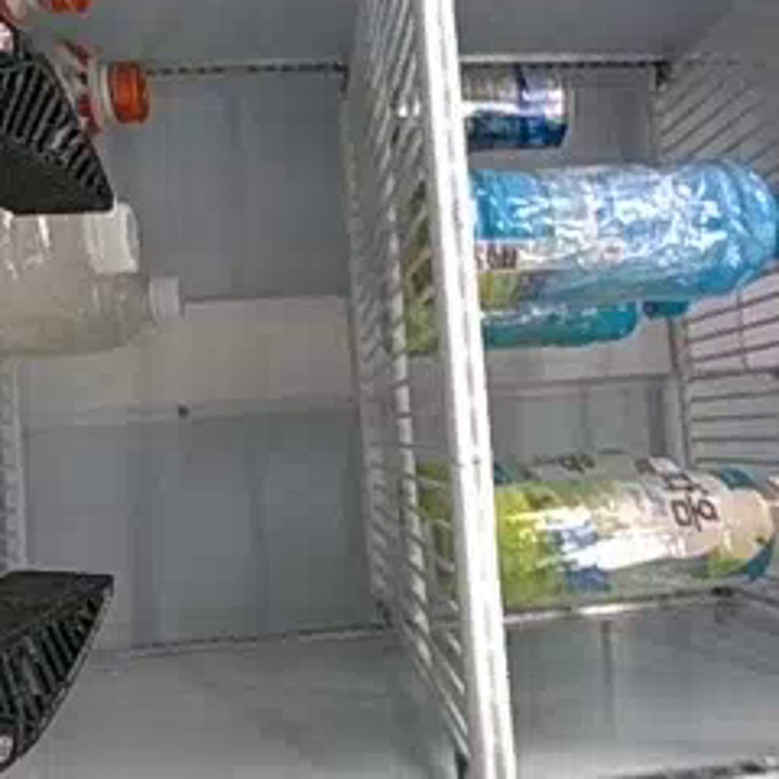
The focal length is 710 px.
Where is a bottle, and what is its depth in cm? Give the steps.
Pixel: (615, 235)
Edges: (654, 171), (658, 301)
Span in pixels = √((658 - 654)² + (301 - 171)²) = 130 px
True span ≈ 6.0 cm
Distance = focal length × true span / span in pixels = 710 × 6.0 / 130 = 32.8 cm
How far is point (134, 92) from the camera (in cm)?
45.3
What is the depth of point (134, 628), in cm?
57.3
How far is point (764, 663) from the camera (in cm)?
43.0
